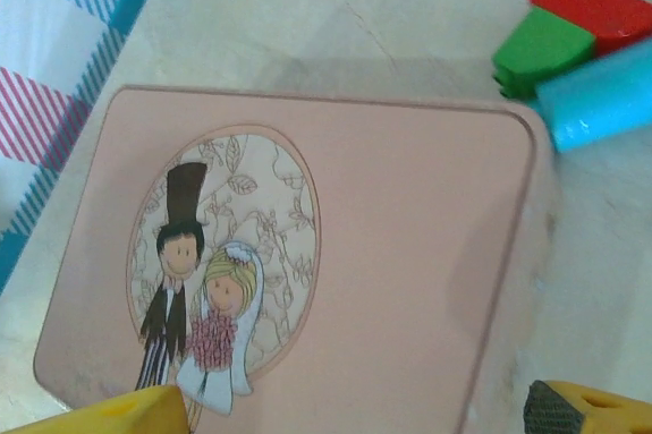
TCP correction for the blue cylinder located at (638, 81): right by 11.2 centimeters / up by 5.2 centimeters
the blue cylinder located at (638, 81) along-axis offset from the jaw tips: 11.7 centimeters
